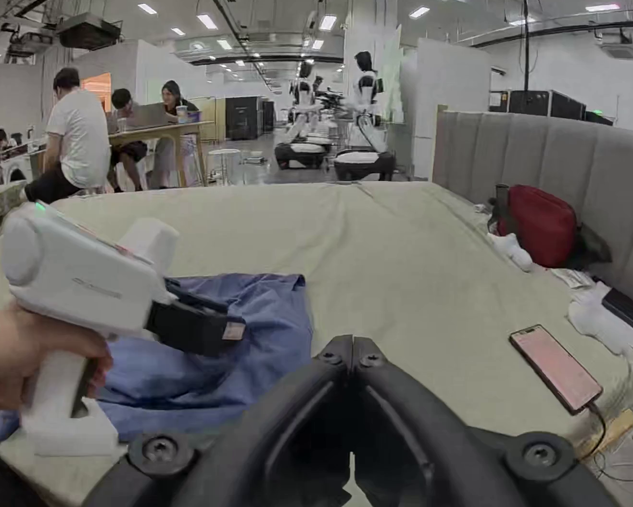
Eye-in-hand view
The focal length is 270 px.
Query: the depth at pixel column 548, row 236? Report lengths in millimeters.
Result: 464 mm
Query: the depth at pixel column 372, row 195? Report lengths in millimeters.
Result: 989 mm
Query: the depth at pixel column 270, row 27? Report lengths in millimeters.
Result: 6153 mm
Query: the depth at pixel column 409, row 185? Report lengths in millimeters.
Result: 1123 mm
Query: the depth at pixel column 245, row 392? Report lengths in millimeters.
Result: 284 mm
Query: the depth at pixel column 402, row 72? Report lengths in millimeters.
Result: 3030 mm
